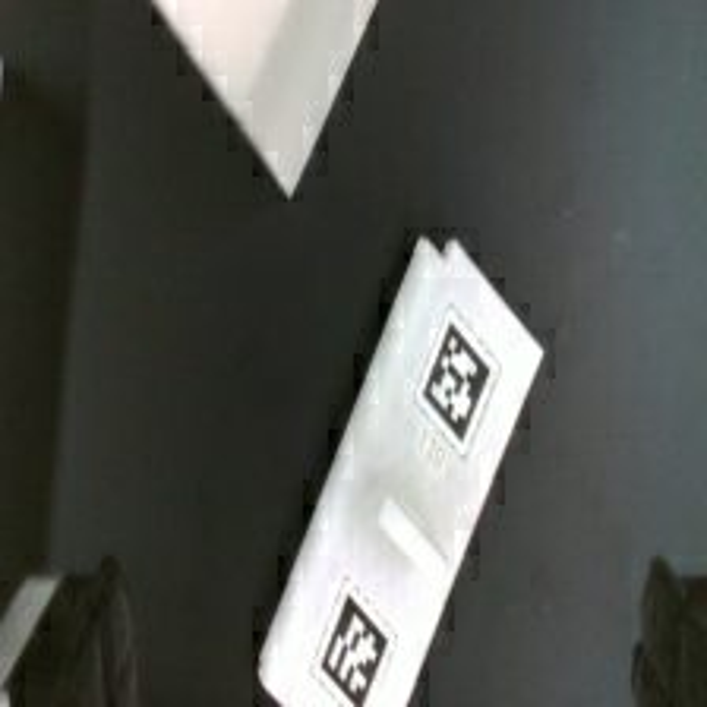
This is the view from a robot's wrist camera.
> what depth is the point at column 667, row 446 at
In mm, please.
about 219 mm
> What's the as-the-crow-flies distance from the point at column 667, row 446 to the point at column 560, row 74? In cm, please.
about 10.3 cm
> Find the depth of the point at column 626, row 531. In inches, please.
about 8.6 in
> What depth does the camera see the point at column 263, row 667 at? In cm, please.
about 20.2 cm
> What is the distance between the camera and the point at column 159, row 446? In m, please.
about 0.204 m
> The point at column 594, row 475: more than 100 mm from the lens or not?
yes
